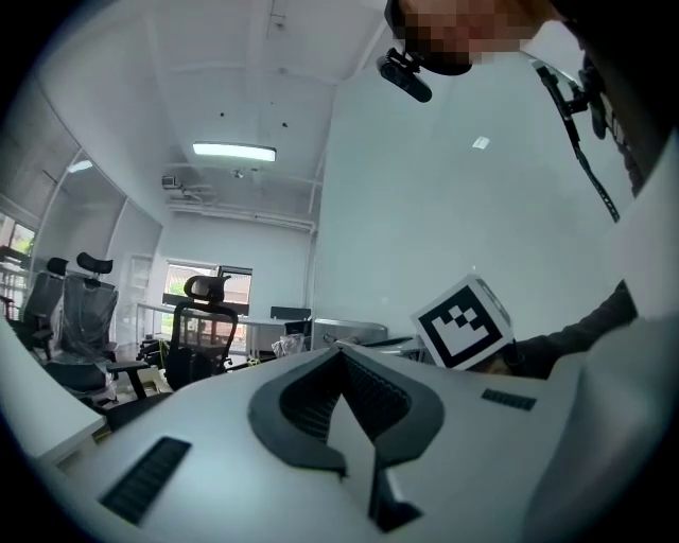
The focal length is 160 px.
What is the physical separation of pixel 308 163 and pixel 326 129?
0.791 m

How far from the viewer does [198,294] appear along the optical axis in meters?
0.745

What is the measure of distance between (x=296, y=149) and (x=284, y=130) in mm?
384

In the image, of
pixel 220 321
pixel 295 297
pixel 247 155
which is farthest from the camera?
pixel 295 297

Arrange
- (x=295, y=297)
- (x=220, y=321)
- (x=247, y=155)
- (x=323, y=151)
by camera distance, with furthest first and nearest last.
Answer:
(x=295, y=297), (x=323, y=151), (x=247, y=155), (x=220, y=321)

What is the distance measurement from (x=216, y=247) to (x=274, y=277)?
1.500 metres

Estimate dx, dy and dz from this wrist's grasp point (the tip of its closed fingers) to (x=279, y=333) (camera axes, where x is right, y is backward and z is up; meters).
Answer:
(-1.223, -2.921, -1.235)

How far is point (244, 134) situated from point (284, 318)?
3.501 metres

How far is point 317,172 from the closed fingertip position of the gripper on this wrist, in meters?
3.249

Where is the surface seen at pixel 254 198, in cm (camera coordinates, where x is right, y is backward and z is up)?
(-195.5, -325.3, 165.1)

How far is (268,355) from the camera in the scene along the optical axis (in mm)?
2885

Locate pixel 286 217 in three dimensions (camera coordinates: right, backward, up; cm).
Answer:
(-112.2, -326.0, 113.2)

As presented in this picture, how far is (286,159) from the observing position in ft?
8.473

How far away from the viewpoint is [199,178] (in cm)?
271.0

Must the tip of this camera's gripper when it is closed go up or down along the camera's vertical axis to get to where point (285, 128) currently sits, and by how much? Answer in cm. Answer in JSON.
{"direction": "up", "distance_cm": 231.8}

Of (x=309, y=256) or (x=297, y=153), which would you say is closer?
(x=297, y=153)

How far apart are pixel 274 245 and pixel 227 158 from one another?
206.2 cm

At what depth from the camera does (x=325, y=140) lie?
2.213 meters

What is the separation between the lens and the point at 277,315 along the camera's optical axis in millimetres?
3059

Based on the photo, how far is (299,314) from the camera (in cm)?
312.7

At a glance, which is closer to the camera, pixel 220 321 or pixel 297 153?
pixel 220 321

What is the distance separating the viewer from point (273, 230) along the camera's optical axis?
346.9cm

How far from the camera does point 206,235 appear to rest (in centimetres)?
298.7

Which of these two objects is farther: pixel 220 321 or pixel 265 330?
pixel 265 330

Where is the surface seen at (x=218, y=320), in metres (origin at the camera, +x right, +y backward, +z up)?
(-0.625, -0.692, -0.260)

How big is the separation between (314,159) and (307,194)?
102.8 centimetres
